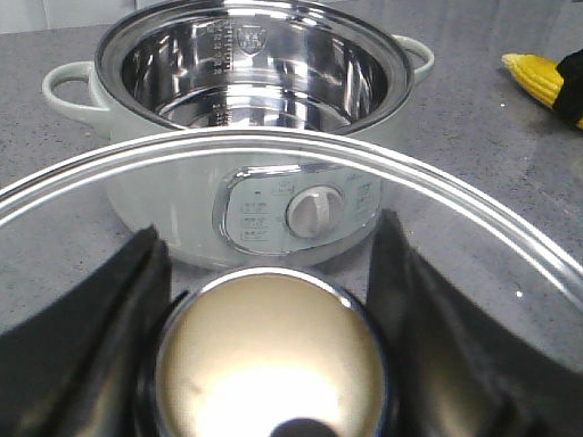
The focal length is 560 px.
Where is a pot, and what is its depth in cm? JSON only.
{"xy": [232, 59], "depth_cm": 52.1}
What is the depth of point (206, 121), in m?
0.512
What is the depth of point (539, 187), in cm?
53.3
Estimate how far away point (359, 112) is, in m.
0.469
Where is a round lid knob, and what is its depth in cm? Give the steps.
Pixel: (314, 208)
Opposite edges: (287, 211), (341, 211)
Apparent size = 341 − 287 = 54 px
Physical size ≈ 3.6 cm
Depth = focal length × physical size / apparent size = 560 × 3.6 / 54 = 37.3 cm
